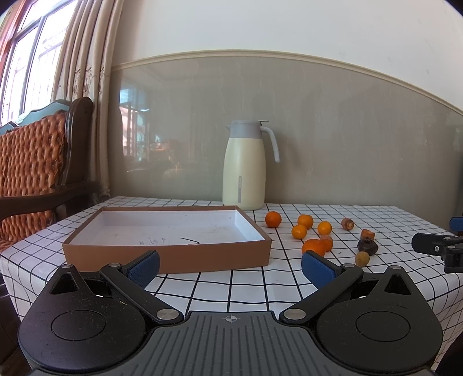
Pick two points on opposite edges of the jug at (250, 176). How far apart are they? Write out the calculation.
Real span ~ 27.0 cm
Opposite edges: (248, 210), (254, 120)
Span in the image = sqrt((254 - 248)**2 + (210 - 120)**2) = 90 px
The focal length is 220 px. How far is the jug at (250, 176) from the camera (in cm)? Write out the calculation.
Depth = focal length * real span / span in the image = 220 * 27.0 / 90 = 66.0 cm
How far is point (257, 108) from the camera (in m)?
0.73
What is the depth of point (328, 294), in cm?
7.0
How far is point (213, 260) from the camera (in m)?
0.32
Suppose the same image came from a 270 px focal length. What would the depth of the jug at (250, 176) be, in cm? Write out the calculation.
Depth = focal length * real span / span in the image = 270 * 27.0 / 90 = 81.0 cm
